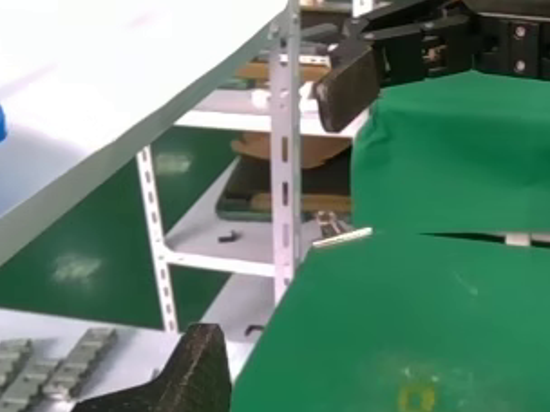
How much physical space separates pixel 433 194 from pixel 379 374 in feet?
2.436

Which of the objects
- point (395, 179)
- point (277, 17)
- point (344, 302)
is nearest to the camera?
point (277, 17)

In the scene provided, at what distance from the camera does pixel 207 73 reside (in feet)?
1.853

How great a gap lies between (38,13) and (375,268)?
0.415m

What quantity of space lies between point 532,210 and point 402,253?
572 millimetres

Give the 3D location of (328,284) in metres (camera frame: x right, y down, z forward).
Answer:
(0.059, 0.085, 0.842)

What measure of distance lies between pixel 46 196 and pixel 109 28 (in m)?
0.254

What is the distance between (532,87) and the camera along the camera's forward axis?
139.7cm

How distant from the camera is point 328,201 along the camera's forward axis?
188.8cm

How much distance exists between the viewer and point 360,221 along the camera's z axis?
1455mm

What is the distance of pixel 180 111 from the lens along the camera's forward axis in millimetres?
537

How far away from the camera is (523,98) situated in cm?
136.2

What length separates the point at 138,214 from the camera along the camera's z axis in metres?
2.722

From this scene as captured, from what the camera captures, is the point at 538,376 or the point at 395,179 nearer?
the point at 538,376

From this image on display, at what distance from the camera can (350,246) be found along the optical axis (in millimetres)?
912

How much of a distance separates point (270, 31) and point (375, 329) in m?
0.296

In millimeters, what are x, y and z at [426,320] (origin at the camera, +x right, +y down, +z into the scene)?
(152, 115, 773)

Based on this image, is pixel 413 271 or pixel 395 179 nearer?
pixel 413 271

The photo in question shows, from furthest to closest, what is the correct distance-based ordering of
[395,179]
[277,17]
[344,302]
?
1. [395,179]
2. [344,302]
3. [277,17]

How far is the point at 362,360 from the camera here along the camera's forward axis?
726 millimetres

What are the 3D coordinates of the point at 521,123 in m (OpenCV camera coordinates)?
(0.419, -0.141, 1.307)

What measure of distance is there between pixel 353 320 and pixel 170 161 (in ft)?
7.612
